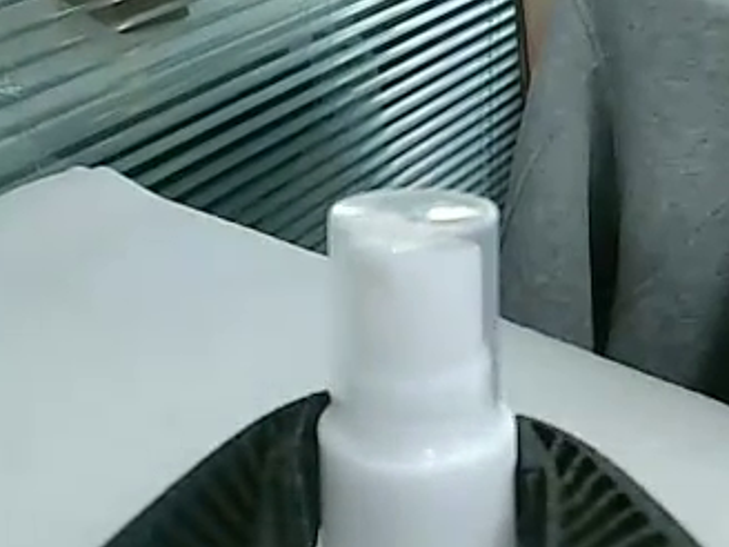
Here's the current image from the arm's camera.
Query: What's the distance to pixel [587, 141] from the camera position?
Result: Roughly 21.6 inches.
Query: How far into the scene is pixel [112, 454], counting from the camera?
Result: Roughly 19.8 inches.
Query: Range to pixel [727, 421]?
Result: Roughly 19.0 inches.
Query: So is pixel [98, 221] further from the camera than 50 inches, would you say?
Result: Nope.
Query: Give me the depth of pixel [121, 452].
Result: Roughly 19.8 inches.
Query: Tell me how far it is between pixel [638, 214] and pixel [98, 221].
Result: Roughly 14.1 inches.
